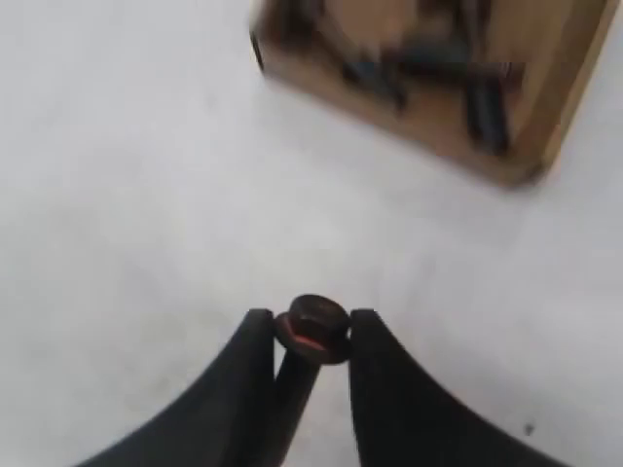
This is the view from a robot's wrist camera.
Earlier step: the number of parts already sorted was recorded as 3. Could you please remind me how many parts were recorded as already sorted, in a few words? 3 parts
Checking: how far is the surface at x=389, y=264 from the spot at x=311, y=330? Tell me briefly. About 14.0cm, straight-line.
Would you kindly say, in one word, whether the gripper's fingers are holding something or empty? Holding
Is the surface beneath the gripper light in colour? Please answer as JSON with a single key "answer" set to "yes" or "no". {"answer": "yes"}
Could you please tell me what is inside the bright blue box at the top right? The box at the top right is brown, not blue, and it holds several dark objects that are too blurry to identify.
